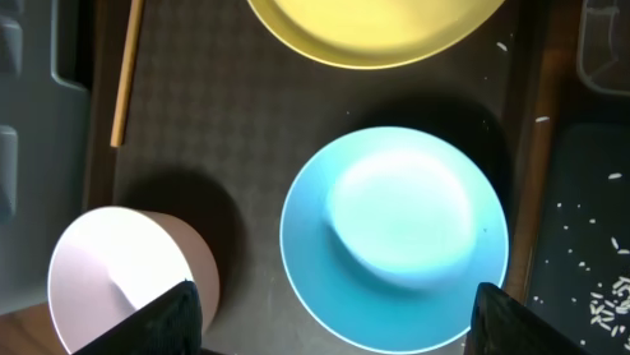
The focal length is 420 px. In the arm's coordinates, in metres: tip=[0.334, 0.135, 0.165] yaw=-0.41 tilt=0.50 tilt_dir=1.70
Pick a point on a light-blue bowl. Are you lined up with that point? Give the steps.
Light-blue bowl: pixel (393, 233)
Where the gripper would land: (406, 223)
Offset right in the image ≈ -0.008 m
Offset up in the image ≈ -0.007 m
Image right, in the arm's axes = (cos(yaw), sin(yaw)) = (cos(-0.41), sin(-0.41)) = (0.917, -0.399)
Image up, in the arm's axes = (-sin(yaw), cos(yaw)) = (0.399, 0.917)
Move = offset right × image right + offset up × image up = -0.008 × (0.917, -0.399) + (-0.007) × (0.399, 0.917) = (-0.010, -0.003) m
Goal = tip + move = (0.334, 0.135) + (-0.010, -0.003) = (0.324, 0.132) m
Distance to move = √((-0.010)² + (-0.003)²) = 0.010 m
Lined up (within 0.02 m)? 0.010 < 0.02, so yes
